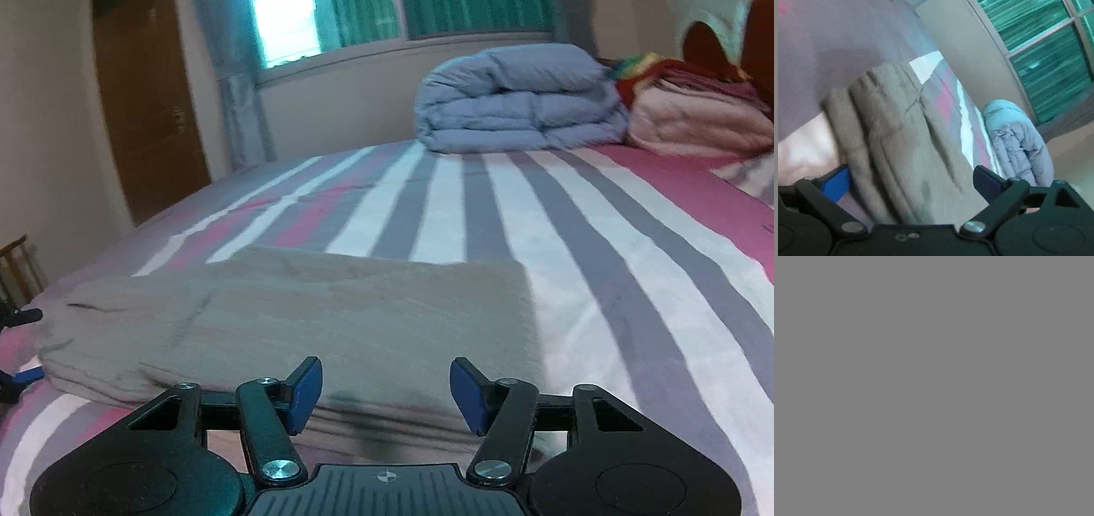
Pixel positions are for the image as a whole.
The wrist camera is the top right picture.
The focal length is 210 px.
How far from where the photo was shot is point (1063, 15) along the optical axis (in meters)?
1.451

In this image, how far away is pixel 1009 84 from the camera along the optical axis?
1.728 metres

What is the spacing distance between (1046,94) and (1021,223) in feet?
6.777

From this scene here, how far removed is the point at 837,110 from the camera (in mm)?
119

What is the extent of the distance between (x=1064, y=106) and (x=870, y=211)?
85.60 inches

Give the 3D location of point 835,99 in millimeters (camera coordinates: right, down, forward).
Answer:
(-63, -18, 120)

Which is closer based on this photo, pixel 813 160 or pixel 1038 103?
pixel 813 160

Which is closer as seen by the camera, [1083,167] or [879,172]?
[879,172]

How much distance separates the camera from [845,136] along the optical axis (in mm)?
118

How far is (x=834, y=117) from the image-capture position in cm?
11.7

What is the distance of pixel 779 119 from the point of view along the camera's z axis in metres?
0.079

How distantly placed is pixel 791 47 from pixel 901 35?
14.33 inches

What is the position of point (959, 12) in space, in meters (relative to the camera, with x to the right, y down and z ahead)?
(0.209, -0.921, 1.464)

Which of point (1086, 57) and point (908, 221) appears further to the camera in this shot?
point (1086, 57)

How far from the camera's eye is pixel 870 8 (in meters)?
0.312

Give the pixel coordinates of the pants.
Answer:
(897,141)

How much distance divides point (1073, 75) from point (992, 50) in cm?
94.2

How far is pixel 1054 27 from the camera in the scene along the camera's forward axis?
1.496m
